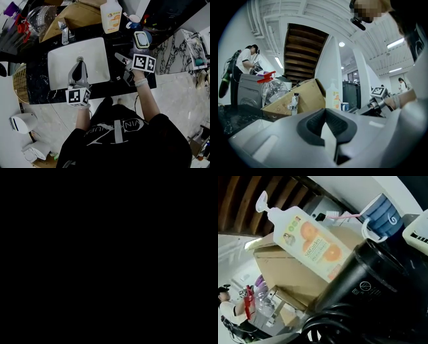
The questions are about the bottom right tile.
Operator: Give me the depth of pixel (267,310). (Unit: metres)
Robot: 0.538
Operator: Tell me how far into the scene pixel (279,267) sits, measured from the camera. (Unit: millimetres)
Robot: 363
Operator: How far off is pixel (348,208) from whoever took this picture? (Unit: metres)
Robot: 1.896
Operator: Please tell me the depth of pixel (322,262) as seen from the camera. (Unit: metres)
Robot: 0.242
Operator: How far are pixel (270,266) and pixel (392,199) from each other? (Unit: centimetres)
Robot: 60.5
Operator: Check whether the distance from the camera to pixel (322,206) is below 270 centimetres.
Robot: Yes
